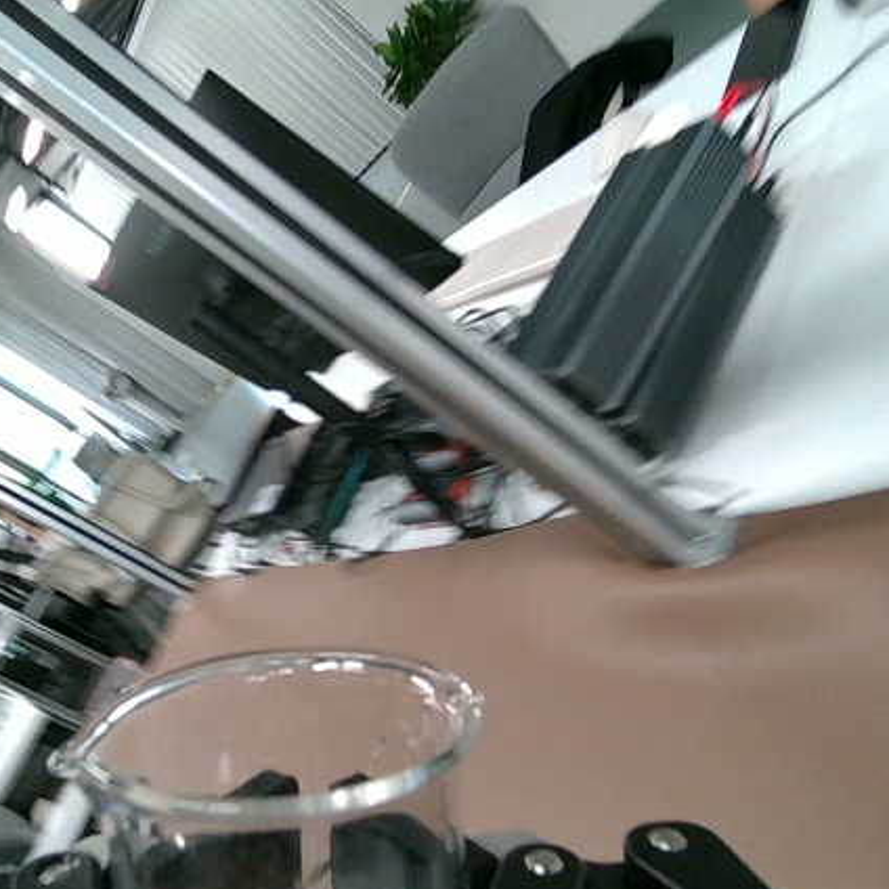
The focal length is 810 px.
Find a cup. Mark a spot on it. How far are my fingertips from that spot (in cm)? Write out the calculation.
Where the fingertips would meet: at (320, 783), depth ≈ 16.4 cm
Cup: at (307, 860), depth ≈ 10.2 cm
Ahead = object depth − fingertip depth = 10.2 − 16.4 = -6.2 cm
Right of the fingertips ≈ 0.2 cm
Down from the fingertips ≈ -1.3 cm
Distance = √(ahead² + right² + down²) = √((-6.2)² + 0.2² + (-1.3)²) = 6.3 cm
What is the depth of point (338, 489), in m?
1.124
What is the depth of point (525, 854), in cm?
11.5
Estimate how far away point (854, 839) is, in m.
0.366
